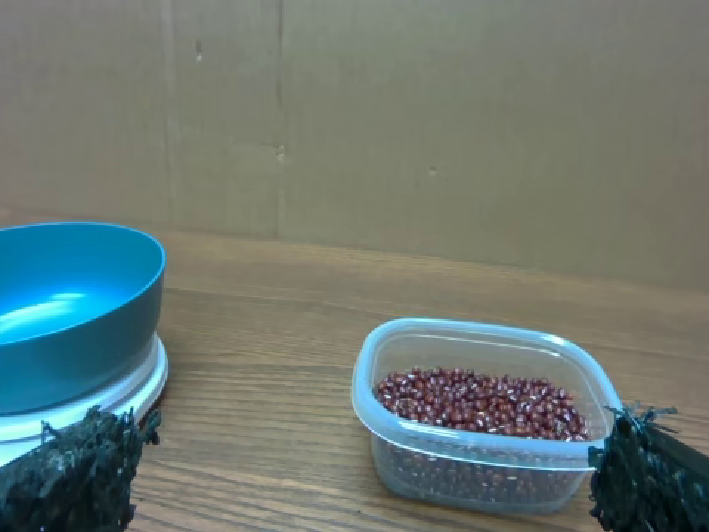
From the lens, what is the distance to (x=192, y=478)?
0.305 meters

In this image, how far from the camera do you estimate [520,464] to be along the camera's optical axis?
24.3 centimetres

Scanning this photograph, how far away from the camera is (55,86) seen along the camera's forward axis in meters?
0.615

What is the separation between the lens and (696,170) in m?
0.531

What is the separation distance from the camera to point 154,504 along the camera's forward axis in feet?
0.942

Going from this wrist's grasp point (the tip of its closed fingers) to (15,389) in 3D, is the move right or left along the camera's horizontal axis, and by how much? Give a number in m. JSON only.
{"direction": "left", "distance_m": 0.190}

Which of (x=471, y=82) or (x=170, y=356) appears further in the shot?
(x=471, y=82)

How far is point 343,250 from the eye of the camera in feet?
2.074

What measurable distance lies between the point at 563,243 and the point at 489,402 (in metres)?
0.357

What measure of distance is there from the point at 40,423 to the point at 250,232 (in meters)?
0.395

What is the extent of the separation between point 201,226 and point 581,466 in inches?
22.00

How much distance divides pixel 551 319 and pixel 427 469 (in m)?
0.295

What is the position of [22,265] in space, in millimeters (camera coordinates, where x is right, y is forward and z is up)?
(-258, 382, 1)

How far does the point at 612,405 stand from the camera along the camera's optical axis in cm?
27.6

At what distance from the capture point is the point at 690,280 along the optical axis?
58.6 cm

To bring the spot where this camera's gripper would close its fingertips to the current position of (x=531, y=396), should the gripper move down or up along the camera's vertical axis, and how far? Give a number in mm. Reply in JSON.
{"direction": "down", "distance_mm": 54}

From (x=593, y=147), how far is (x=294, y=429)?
0.452m

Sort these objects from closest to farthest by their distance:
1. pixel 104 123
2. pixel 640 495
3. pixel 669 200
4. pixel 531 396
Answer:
pixel 640 495 < pixel 531 396 < pixel 669 200 < pixel 104 123

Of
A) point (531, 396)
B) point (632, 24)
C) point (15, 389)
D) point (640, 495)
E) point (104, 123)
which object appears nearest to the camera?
point (640, 495)

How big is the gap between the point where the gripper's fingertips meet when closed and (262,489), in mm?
237

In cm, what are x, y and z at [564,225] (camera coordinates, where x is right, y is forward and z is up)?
(26.2, 58.4, 5.1)

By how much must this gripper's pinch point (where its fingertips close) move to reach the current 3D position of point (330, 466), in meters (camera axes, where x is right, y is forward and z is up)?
(-0.020, 0.222, -0.098)

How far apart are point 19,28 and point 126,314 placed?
20.00 inches

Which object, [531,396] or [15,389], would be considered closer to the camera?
[15,389]

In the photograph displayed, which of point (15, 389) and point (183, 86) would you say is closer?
point (15, 389)

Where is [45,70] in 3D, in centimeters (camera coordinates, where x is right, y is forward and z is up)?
(-38.6, 60.9, 24.5)

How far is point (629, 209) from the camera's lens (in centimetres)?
56.3
